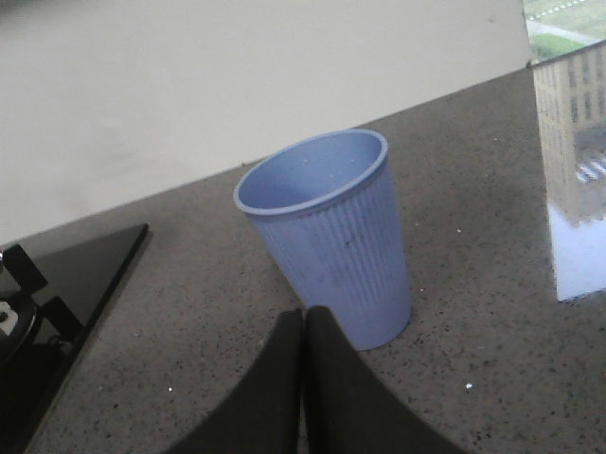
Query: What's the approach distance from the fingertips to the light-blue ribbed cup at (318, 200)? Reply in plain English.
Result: Measured along the approach axis, the fingertips are short of the light-blue ribbed cup at (318, 200) by 3.6 in.
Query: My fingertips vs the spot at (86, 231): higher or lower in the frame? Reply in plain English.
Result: In the frame, the fingertips appear lower than the spot at (86, 231).
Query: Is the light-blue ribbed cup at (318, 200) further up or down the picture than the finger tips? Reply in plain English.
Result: The light-blue ribbed cup at (318, 200) is further up in the picture.
